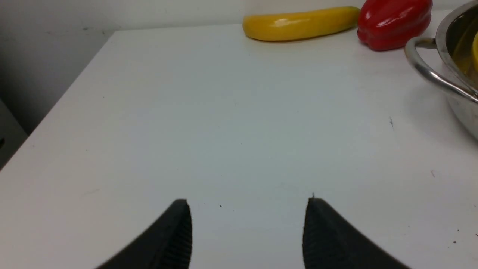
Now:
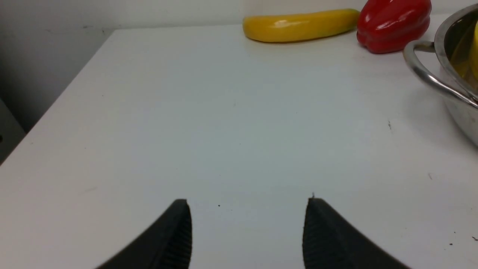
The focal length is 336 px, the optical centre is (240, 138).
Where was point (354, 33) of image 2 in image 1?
[354, 30]
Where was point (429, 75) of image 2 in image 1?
[431, 72]
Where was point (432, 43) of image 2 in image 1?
[433, 39]
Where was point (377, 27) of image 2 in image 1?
[378, 25]
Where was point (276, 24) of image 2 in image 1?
[276, 23]
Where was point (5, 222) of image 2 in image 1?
[7, 225]
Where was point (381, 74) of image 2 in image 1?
[383, 71]
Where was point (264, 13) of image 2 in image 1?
[264, 12]
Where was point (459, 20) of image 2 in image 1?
[460, 16]
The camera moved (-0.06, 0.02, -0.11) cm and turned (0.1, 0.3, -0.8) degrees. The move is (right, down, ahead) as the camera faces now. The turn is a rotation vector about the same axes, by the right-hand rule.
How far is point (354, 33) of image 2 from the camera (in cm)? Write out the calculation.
Same point in image 1: (354, 30)
Lens distortion: small
With the camera's turn undone = (354, 30) rotated by (-0.1, -0.3, 0.8) degrees = (353, 32)
Parallax in x = 353 - 354 = -1 px, too small to triangulate
Estimated depth: about 49.4 cm
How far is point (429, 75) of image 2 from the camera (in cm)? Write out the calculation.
Same point in image 1: (431, 72)
Lens distortion: small
With the camera's turn undone = (431, 72) rotated by (-0.1, -0.3, 0.8) degrees = (430, 75)
Parallax in x = 430 - 429 = 1 px, too small to triangulate
Estimated depth: about 26.2 cm
